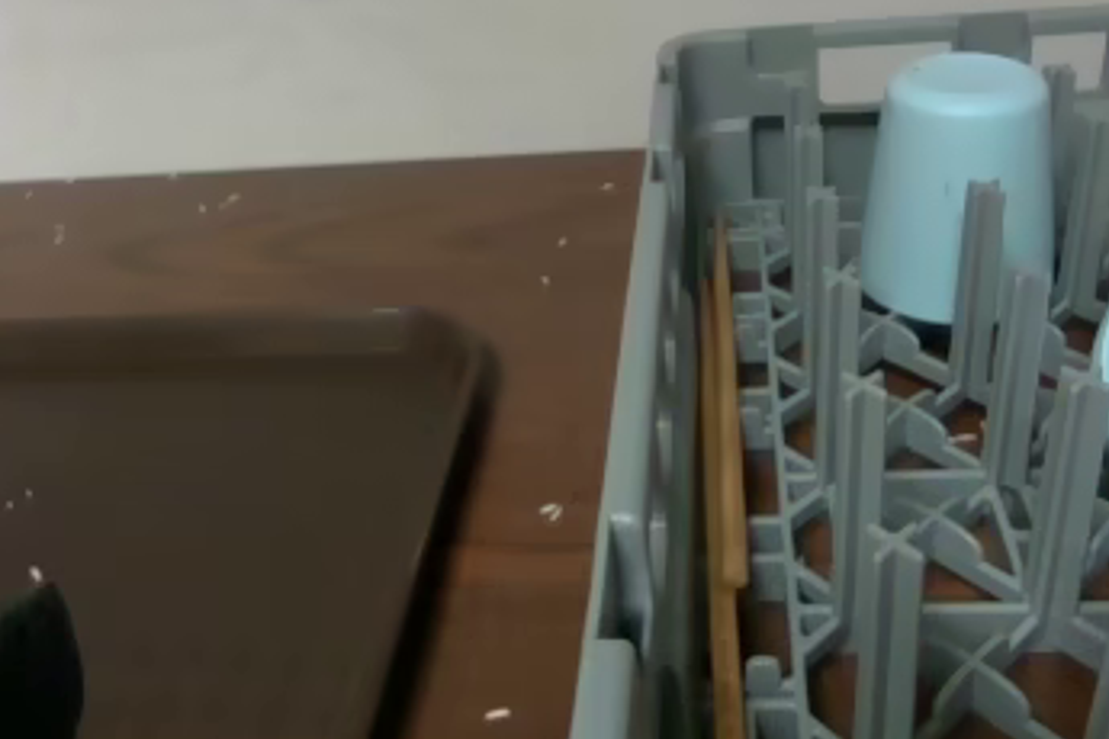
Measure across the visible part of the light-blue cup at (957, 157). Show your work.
Physical size ≈ 8.0 cm
Edges: (957, 53), (957, 271)
Size in pixels = 271 - 53 = 218 px
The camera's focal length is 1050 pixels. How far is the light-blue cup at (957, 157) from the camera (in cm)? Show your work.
Depth = focal length × physical size / size in pixels = 1050 × 8.0 / 218 = 38.5 cm
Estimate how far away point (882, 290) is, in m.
0.400
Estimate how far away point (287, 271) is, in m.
0.527
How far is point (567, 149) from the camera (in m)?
0.629
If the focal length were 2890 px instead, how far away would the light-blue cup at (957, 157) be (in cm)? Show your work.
Depth = focal length × physical size / size in pixels = 2890 × 8.0 / 218 = 106.1 cm
